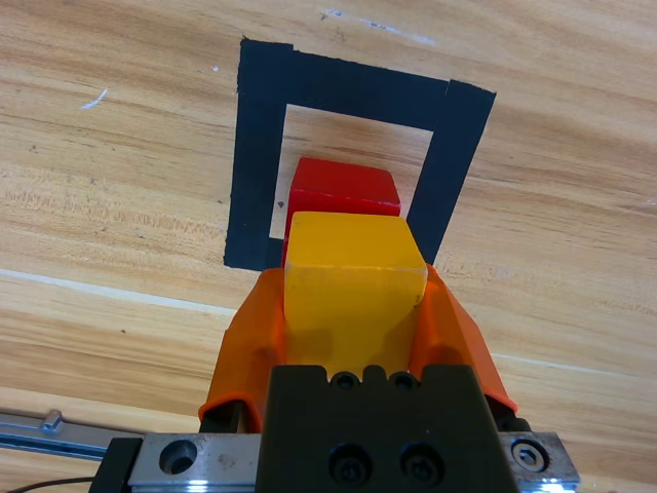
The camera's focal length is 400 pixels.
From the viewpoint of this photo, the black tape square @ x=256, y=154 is eighteen centimetres away.
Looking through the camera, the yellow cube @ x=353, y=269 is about eleven centimetres away.
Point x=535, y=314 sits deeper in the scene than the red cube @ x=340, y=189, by seven centimetres.
